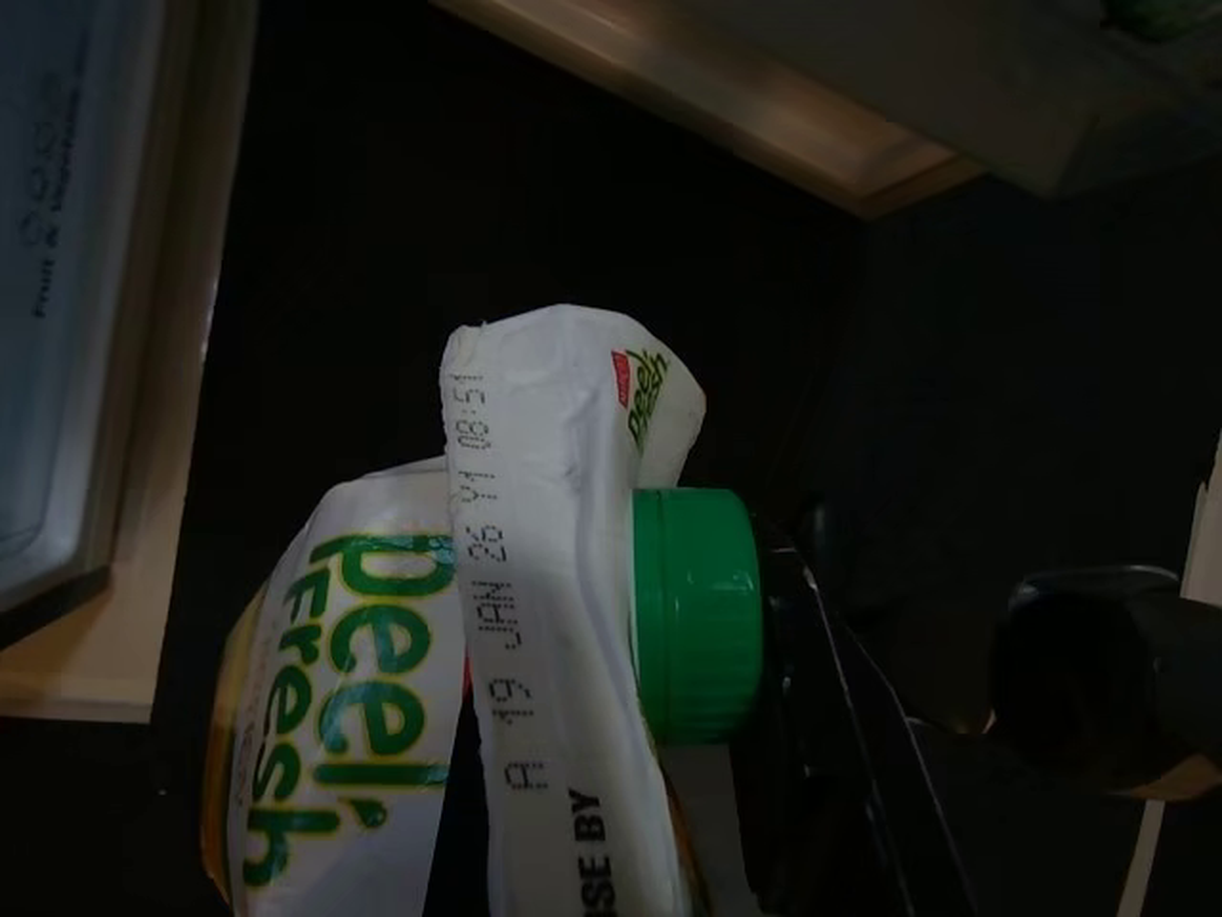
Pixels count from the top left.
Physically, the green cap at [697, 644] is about 25 mm in length.
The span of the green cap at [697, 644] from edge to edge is 12 mm.
